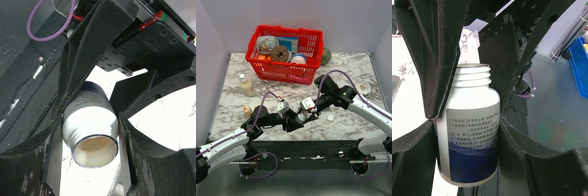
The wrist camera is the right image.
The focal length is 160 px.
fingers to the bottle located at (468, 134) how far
Approx. 45 millimetres
